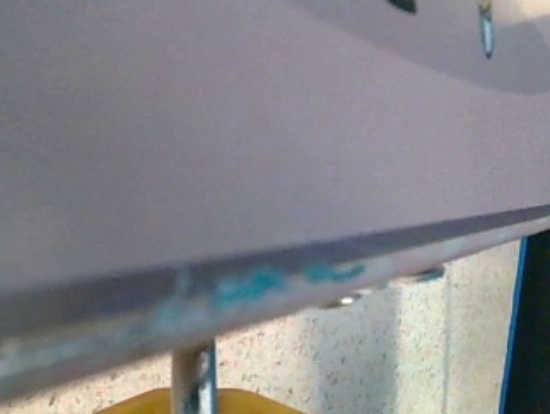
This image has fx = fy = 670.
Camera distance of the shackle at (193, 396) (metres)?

0.071 metres

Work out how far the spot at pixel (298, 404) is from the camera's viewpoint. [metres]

0.273 metres

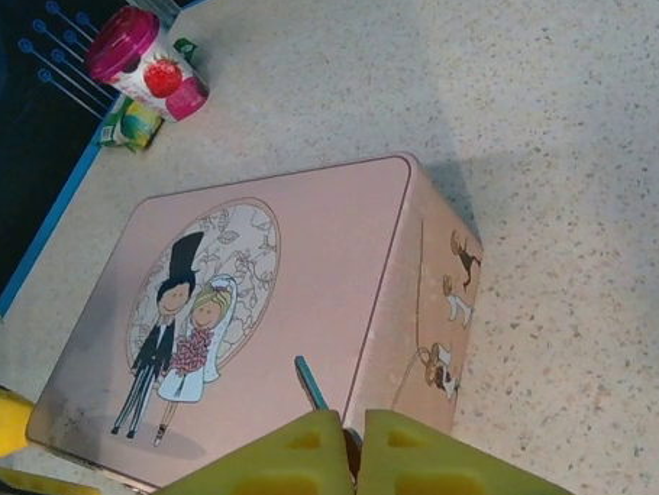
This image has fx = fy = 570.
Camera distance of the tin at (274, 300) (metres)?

0.277 metres

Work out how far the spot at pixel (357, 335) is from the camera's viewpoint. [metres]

0.235 metres

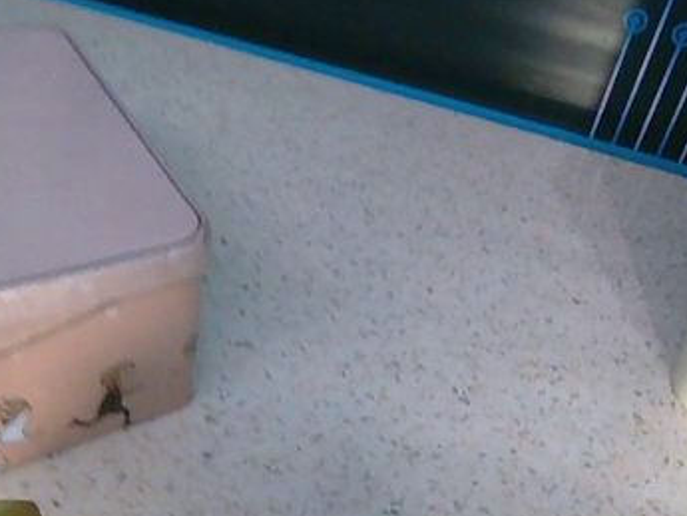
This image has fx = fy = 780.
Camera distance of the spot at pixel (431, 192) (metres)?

0.477 metres

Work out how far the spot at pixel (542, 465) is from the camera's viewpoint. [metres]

0.324 metres

